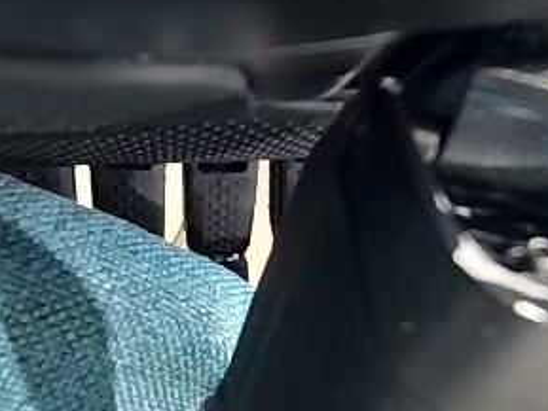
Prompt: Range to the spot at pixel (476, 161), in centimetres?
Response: It's about 6.8 centimetres away.

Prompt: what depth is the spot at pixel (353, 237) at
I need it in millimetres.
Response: It's roughly 71 millimetres from the lens.

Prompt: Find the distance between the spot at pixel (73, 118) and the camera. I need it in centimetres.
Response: Approximately 7.2 centimetres.

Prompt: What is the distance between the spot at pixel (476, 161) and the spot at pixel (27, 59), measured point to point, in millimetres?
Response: Somewhere around 51 millimetres.

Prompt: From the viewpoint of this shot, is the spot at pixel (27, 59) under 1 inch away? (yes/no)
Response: no

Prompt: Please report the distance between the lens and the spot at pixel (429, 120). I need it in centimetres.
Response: Around 6.9 centimetres.

